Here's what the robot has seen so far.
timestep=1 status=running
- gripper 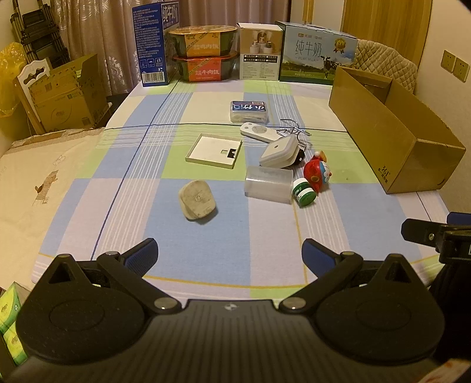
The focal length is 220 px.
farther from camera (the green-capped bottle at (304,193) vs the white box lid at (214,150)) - The white box lid.
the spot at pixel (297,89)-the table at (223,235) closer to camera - The table at (223,235).
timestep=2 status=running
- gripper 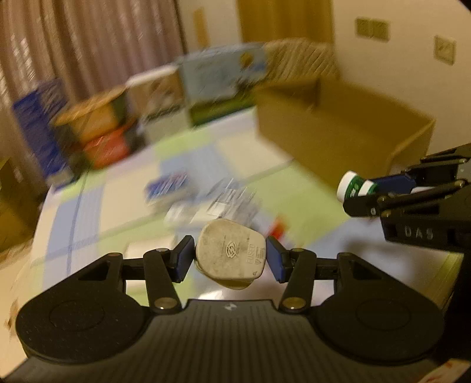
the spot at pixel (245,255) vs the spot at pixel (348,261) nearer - The spot at pixel (348,261).
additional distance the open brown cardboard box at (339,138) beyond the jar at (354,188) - 0.11 metres.
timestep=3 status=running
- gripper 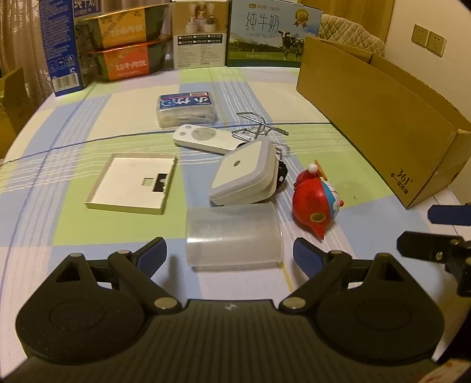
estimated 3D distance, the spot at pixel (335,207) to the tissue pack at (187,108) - 0.23 metres.
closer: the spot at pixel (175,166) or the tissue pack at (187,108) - The spot at pixel (175,166).
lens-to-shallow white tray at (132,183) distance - 0.22 metres.
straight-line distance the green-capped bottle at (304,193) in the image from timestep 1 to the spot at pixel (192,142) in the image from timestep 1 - 0.24 metres.
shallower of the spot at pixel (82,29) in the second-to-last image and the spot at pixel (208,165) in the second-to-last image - The spot at pixel (208,165) in the second-to-last image.
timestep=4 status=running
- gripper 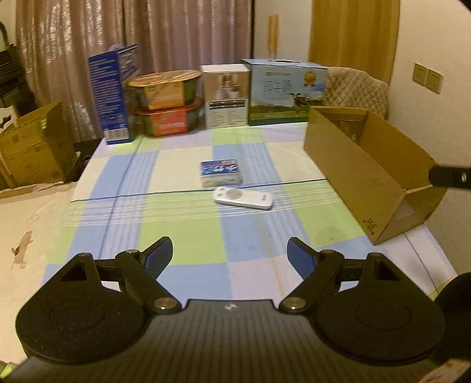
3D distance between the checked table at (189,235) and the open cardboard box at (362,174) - 0.33 metres.
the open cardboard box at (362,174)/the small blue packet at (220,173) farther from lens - The small blue packet.
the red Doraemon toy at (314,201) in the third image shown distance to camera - 0.17 metres.
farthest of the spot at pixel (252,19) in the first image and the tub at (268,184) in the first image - The spot at pixel (252,19) in the first image.
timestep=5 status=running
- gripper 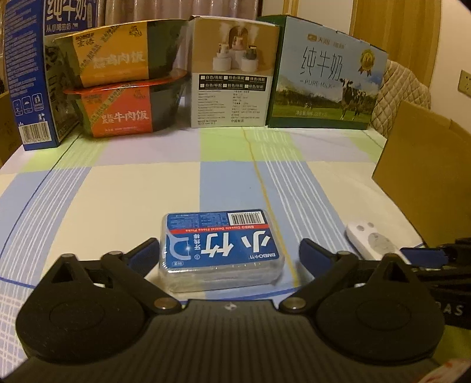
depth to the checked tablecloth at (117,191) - 0.21 metres.
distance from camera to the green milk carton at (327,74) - 0.32 metres.
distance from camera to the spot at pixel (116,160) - 0.26 metres.
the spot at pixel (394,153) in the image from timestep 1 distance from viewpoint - 0.30 metres.
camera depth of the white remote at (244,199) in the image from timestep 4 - 0.42 metres.
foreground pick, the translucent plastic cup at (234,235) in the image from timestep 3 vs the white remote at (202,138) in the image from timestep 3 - The translucent plastic cup.
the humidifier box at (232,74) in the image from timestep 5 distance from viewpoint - 0.30 metres.
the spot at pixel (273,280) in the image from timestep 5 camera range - 0.15 metres.
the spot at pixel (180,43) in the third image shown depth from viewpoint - 0.42 metres.
